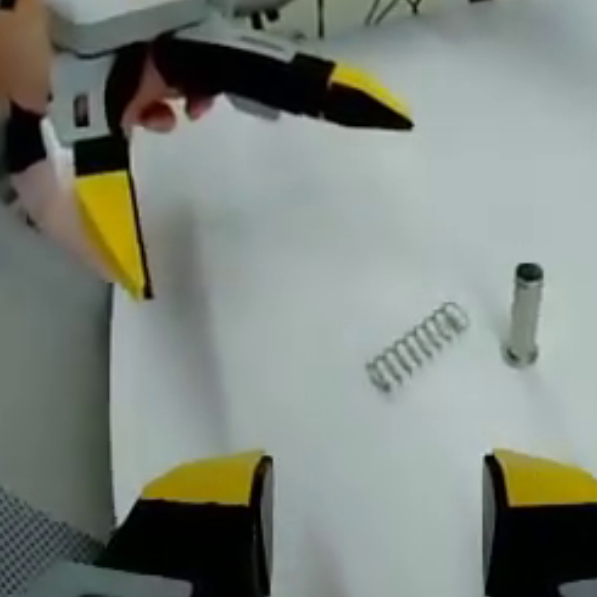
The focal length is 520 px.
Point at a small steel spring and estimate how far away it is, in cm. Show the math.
Location: (432, 335)
Endpoints: (374, 381), (464, 309)
Apparent size = √((464 - 374)² + (381 - 309)²) = 115 px
Physical size ≈ 5.7 cm
Depth = focal length × physical size / apparent size = 520 × 5.7 / 115 = 25.8 cm
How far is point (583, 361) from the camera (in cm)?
21.9
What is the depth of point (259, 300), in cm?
28.1
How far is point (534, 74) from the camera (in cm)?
42.1
